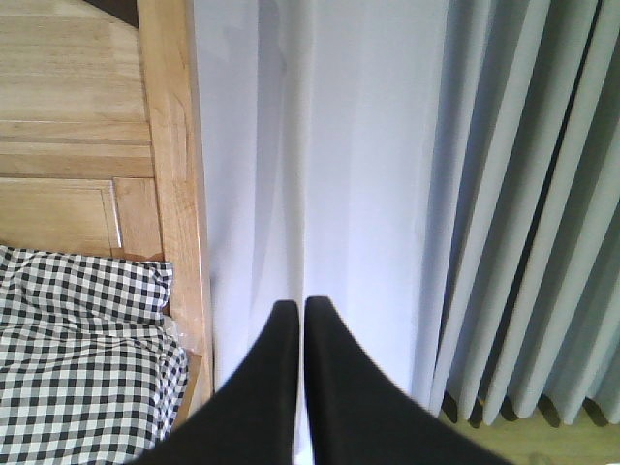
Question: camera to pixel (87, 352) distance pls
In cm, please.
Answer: about 65.8 cm

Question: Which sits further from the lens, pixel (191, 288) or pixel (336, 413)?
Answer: pixel (191, 288)

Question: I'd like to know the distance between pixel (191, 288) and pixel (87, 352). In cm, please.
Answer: about 19.8 cm

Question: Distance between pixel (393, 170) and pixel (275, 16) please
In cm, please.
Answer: about 32.2 cm

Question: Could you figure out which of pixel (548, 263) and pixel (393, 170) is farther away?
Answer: pixel (548, 263)

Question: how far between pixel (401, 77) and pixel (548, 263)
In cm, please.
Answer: about 60.1 cm

